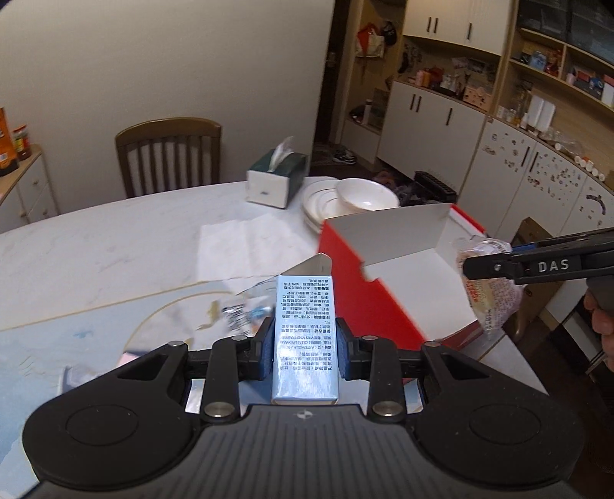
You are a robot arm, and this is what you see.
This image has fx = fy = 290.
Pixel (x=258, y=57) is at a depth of 98.1 cm.
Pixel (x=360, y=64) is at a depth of 251.3 cm.
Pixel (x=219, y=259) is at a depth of 43.8 cm.
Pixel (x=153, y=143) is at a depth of 100.7 cm.
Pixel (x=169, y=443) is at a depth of 4.5 cm.
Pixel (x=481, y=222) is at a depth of 176.5 cm.
